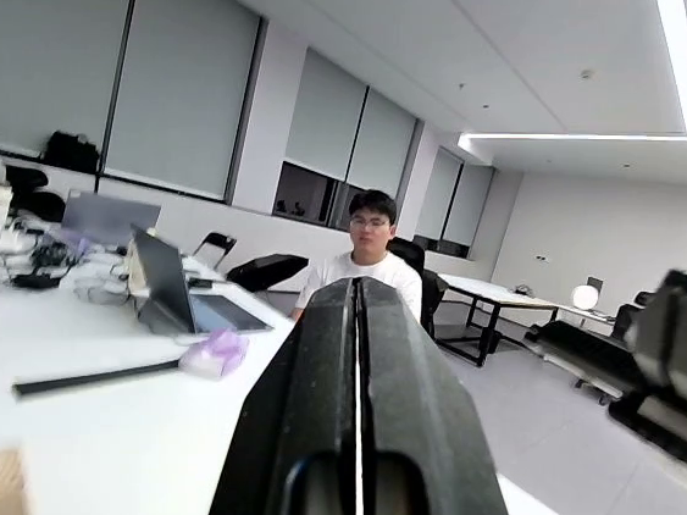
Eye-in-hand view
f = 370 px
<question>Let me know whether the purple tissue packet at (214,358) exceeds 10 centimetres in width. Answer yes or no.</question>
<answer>no</answer>
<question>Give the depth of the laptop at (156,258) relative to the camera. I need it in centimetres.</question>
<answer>around 97.8 centimetres</answer>
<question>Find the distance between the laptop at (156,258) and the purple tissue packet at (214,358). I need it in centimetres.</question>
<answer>around 37.5 centimetres</answer>
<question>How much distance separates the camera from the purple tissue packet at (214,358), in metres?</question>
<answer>around 0.766 metres</answer>
